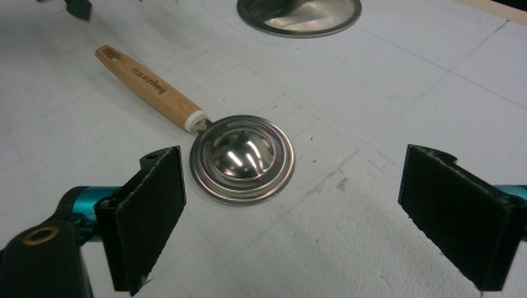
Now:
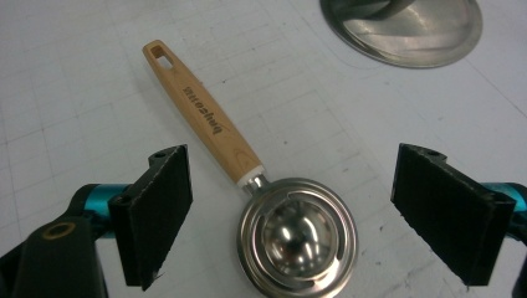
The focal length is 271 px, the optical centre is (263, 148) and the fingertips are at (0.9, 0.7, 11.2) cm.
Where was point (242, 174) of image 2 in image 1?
[187, 117]
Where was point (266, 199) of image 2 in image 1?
[210, 132]
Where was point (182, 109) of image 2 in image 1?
[132, 87]
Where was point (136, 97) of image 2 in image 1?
[94, 94]
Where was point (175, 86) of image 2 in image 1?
[124, 69]
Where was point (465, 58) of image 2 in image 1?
[355, 25]
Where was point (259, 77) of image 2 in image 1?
[196, 63]
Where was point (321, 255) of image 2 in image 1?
[264, 165]
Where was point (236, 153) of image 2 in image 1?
[180, 103]
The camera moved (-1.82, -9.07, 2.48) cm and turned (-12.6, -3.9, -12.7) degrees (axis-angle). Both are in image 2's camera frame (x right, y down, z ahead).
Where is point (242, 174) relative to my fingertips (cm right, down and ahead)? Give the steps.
Match in image 1: (187, 117)
Lens distortion: small
With the camera's turn undone = (187, 117) rotated by (12.6, 3.9, 12.7) degrees = (218, 41)
Disparity in y = 41 - 174 = -133 px
Pixels from centre = 41 - 148 = -107 px
Depth = (focal length * move down - pixels from centre * move ahead) / disparity = (271 * (-9.07) - (-107) * 2.48) / (-133) = (-2457.97 - (-265.36)) / (-133) = -2192.61 / (-133) = 16.5 cm
Right of the camera = (x - centre x) * depth / focal length = (242 - 263) * 16.5 / 271 = -1.3 cm
Down from the camera = (y - centre y) * depth / focal length = (174 - 148) * 16.5 / 271 = 1.6 cm
From the fingertips = (right, down, depth) - fingertips = (-1.3, 1.6, 16.5) - (0.9, 0.7, 11.2) = (-2.2, 0.9, 5.3) cm
Between the fingers? no
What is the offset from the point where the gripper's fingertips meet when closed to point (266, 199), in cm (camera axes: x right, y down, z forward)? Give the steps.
Match in image 1: (210, 132)
Lens distortion: small
With the camera's turn undone = (210, 132) rotated by (12.6, 3.9, 12.7) degrees = (239, 62)
Disparity in y = 62 - 199 = -137 px
Pixels from centre = 62 - 148 = -86 px
Depth = (focal length * move down - pixels from centre * move ahead) / disparity = (271 * (-9.07) - (-86) * 2.48) / (-137) = (-2457.97 - (-213.28)) / (-137) = -2244.69 / (-137) = 16.4 cm
Right of the camera = (x - centre x) * depth / focal length = (266 - 263) * 16.4 / 271 = 0.2 cm
Down from the camera = (y - centre y) * depth / focal length = (199 - 148) * 16.4 / 271 = 3.1 cm
From the fingertips = (right, down, depth) - fingertips = (0.2, 3.1, 16.4) - (0.9, 0.7, 11.2) = (-0.7, 2.4, 5.2) cm
Between the fingers? no
